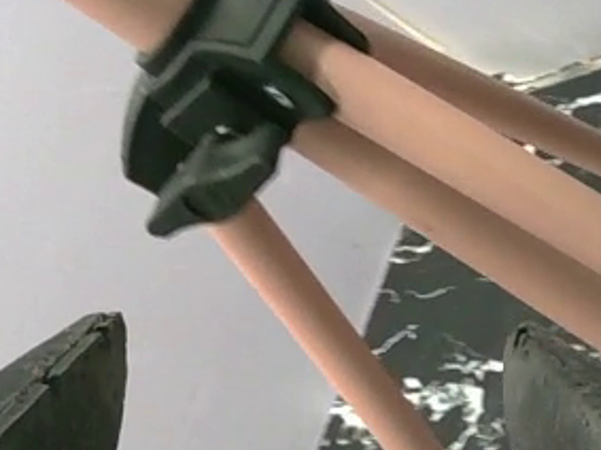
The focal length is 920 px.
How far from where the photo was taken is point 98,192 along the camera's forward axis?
611 millimetres

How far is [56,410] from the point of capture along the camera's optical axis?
0.112 m

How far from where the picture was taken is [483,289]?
0.593 meters

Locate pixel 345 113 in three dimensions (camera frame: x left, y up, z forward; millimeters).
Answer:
(-9, 21, 176)

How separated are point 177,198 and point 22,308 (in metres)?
0.434

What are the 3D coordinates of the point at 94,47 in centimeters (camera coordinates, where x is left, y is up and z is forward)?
(13.8, 11.9, 62.0)

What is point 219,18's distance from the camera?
0.177 metres

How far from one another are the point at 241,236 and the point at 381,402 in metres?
0.068

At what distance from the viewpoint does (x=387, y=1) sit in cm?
71.8

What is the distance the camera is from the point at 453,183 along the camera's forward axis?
17.8 centimetres

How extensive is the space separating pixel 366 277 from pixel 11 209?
26.5 centimetres

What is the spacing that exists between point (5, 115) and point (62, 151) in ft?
0.138

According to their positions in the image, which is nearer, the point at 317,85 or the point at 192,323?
the point at 317,85

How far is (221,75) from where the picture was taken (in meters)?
0.178

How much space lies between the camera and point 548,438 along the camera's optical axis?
0.392 ft

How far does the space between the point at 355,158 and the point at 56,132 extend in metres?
0.451

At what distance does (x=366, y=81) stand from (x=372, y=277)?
0.537 m

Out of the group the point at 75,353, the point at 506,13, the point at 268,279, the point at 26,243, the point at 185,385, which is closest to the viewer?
the point at 75,353

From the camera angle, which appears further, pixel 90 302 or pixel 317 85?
pixel 90 302

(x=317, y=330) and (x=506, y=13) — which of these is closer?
(x=317, y=330)

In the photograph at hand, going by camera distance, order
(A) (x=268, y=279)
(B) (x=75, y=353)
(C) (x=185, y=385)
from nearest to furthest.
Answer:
(B) (x=75, y=353) → (A) (x=268, y=279) → (C) (x=185, y=385)

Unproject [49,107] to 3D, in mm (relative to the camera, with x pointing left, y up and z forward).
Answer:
(162, 77, 601)

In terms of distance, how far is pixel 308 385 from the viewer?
2.189 feet
